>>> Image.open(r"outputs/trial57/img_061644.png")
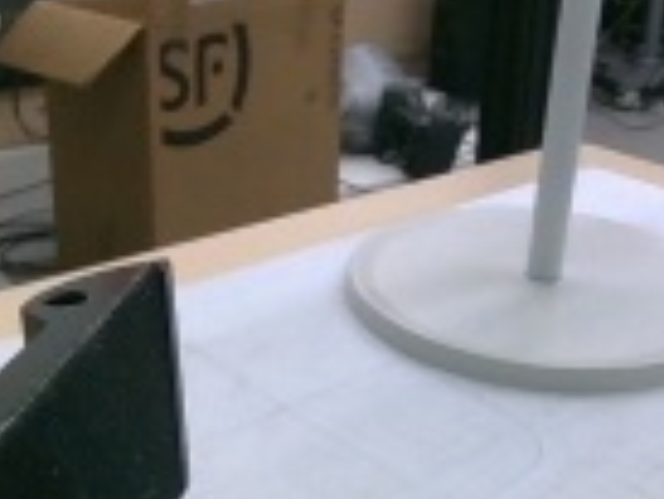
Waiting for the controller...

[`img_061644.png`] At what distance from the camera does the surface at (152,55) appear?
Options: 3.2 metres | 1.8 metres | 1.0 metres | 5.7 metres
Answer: 1.8 metres
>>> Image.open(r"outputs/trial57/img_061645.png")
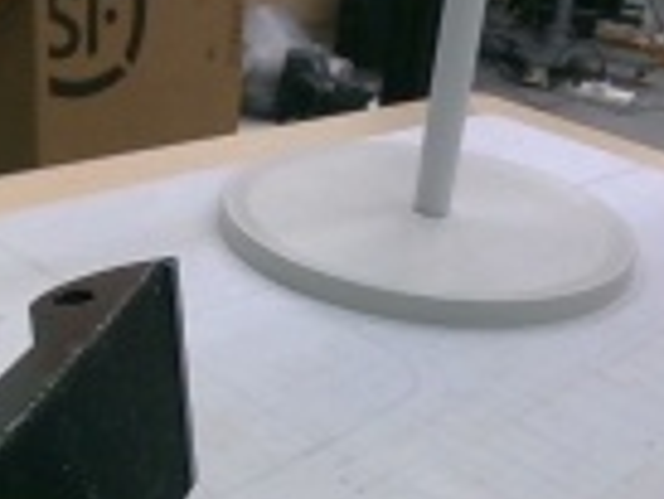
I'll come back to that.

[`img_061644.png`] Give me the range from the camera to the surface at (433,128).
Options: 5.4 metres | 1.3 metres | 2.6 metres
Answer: 2.6 metres
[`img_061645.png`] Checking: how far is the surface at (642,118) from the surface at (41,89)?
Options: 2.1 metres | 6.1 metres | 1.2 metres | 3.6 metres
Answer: 2.1 metres
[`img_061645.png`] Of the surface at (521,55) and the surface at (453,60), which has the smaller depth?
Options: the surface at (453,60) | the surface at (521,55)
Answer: the surface at (453,60)
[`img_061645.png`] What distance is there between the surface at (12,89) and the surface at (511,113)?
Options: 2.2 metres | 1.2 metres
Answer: 1.2 metres
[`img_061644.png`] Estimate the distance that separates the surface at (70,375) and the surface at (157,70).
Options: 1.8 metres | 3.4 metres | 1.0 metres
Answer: 1.8 metres
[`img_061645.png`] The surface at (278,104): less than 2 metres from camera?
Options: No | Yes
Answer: No
